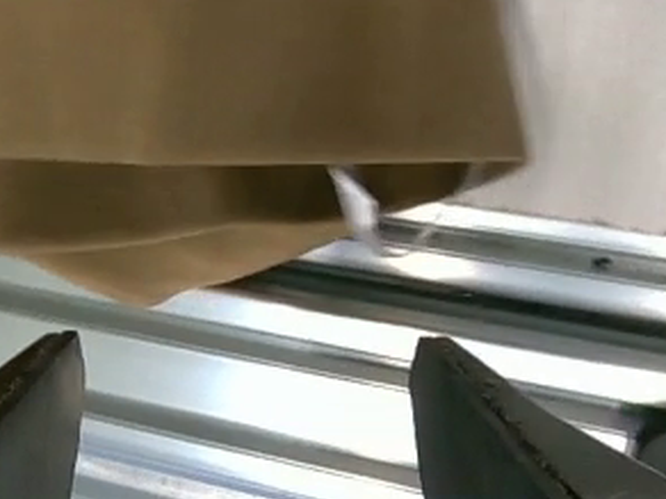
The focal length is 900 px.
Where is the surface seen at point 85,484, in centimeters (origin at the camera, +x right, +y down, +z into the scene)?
(-8.5, 8.0, 27.9)

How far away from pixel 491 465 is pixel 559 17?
0.13m

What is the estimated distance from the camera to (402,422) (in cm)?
25.2

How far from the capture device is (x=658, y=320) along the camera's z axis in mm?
229

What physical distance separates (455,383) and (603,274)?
119mm

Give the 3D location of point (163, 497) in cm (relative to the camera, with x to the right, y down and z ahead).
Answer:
(-5.7, 8.2, 27.3)

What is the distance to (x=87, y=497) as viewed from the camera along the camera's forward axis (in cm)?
27.9

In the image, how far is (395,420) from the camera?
252 millimetres

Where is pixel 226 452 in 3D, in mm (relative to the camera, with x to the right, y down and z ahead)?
(-34, 64, 264)

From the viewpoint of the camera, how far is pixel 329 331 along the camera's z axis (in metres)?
0.24

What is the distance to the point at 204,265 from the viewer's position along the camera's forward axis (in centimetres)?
22.9

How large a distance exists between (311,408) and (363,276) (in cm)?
4.5

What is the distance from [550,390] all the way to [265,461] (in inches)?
3.52

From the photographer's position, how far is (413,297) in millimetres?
239

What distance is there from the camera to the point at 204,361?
26.1cm

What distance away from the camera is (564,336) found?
0.756 ft
